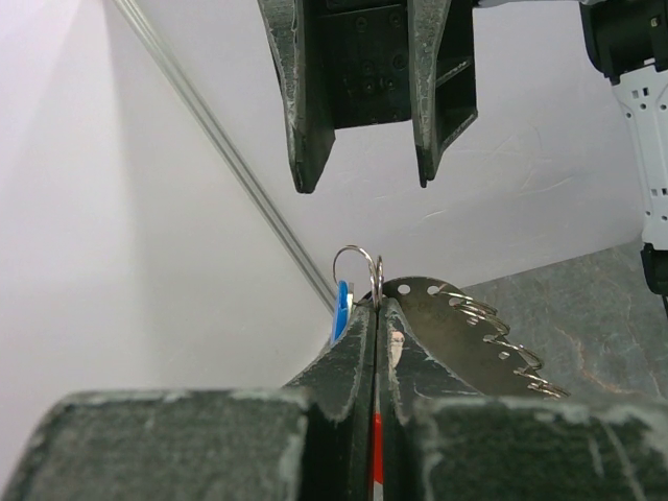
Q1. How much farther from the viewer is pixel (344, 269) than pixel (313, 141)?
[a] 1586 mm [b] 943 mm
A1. [b] 943 mm

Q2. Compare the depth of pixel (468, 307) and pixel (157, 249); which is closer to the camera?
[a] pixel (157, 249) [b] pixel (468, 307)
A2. [b] pixel (468, 307)

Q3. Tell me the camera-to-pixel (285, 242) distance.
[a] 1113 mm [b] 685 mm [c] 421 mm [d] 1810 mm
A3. [a] 1113 mm

